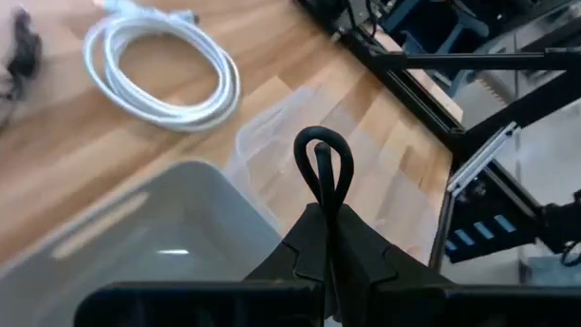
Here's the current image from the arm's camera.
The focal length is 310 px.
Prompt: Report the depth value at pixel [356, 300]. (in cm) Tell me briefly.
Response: In camera coordinates, pixel [356, 300] has a depth of 6.5 centimeters.

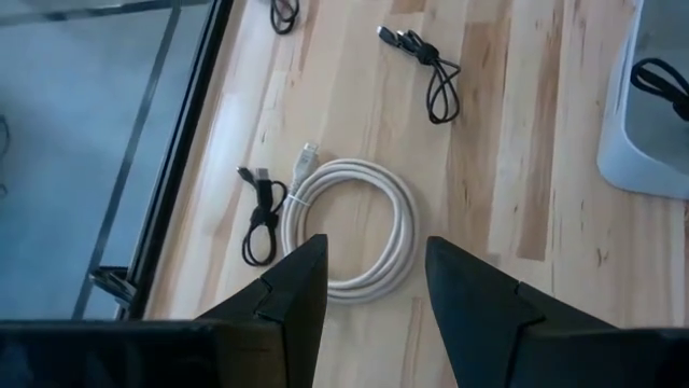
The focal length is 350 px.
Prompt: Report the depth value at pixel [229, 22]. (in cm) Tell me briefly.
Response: In camera coordinates, pixel [229, 22] has a depth of 48.3 centimeters.

